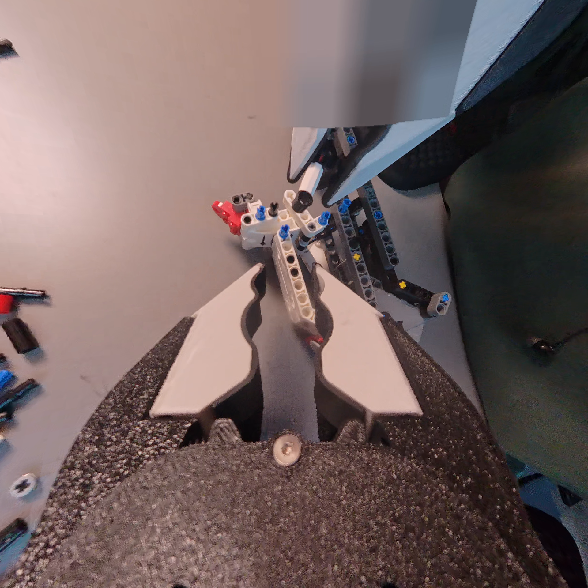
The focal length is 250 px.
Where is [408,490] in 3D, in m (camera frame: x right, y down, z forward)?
(0.021, 0.037, 0.046)

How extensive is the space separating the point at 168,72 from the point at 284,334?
0.232m

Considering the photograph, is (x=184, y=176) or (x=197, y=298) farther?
(x=184, y=176)

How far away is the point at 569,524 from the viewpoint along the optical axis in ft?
0.811

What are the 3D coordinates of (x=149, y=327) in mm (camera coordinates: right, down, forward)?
(-85, 20, 145)

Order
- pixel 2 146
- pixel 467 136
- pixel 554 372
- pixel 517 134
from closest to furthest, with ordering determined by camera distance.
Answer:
1. pixel 2 146
2. pixel 554 372
3. pixel 517 134
4. pixel 467 136

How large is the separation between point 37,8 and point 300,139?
0.740 ft

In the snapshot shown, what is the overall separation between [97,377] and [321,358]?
123 millimetres

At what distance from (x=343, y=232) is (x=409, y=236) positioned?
0.157 meters

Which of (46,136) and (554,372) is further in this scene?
(554,372)

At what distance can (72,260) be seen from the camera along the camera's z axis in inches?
5.43

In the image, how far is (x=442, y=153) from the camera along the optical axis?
0.338 metres

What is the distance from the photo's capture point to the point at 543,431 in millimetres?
224

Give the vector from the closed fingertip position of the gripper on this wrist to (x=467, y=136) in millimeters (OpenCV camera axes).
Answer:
(240, -203, 188)

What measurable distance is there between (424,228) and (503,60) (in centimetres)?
22.4

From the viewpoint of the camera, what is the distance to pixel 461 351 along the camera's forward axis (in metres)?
0.267

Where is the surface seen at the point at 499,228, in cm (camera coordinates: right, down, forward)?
(21.3, -6.8, 25.5)

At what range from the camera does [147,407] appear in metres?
0.064

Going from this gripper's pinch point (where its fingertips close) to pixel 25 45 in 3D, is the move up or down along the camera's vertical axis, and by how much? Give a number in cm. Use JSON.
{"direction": "up", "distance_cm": 14.6}

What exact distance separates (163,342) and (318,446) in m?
0.061

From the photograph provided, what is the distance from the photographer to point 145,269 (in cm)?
15.3

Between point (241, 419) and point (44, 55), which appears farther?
point (44, 55)

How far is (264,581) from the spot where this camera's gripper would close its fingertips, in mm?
129

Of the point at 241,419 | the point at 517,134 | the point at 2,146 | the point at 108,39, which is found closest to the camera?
the point at 241,419

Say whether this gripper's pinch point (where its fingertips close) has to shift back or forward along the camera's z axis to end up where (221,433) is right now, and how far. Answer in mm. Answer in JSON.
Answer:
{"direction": "back", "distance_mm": 95}

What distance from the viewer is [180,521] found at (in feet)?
0.139

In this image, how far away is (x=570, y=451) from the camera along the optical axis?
0.207m
